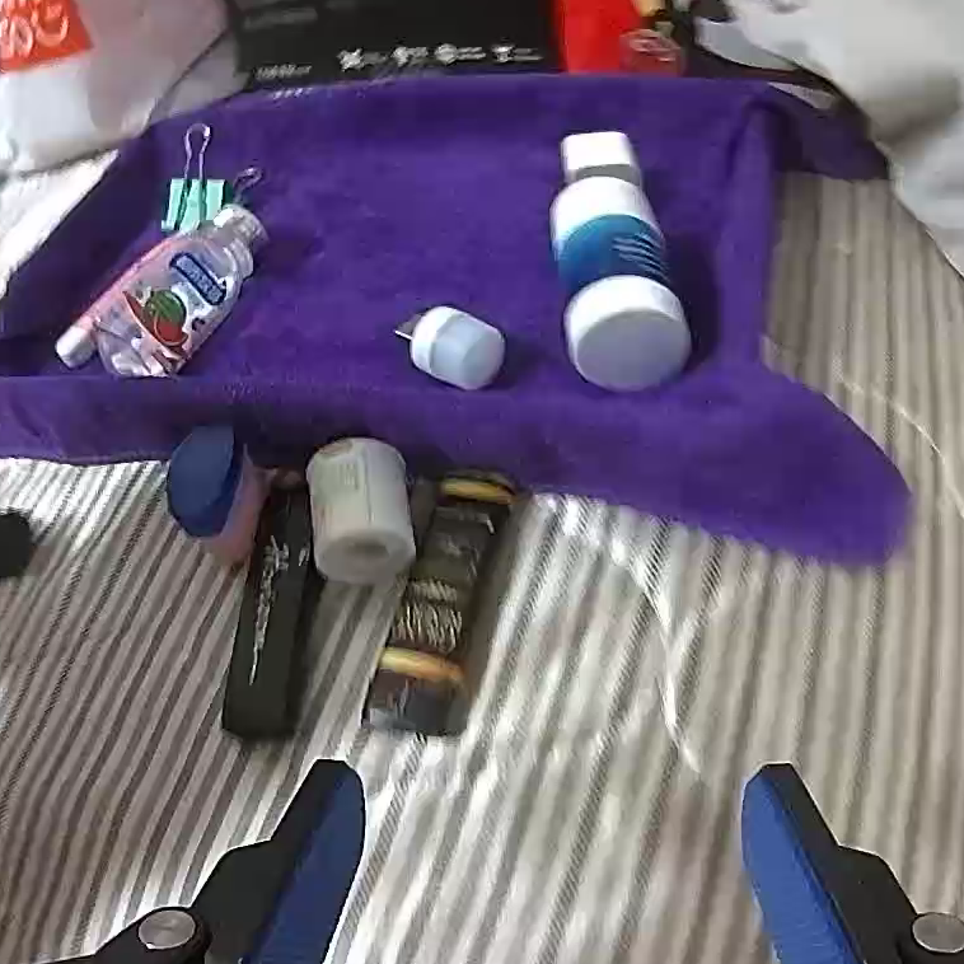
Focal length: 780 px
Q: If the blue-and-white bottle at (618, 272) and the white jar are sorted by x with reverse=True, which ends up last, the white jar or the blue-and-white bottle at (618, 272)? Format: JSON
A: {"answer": "the white jar"}
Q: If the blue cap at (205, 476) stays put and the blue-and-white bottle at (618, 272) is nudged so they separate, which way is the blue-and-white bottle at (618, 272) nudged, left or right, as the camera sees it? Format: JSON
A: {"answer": "right"}
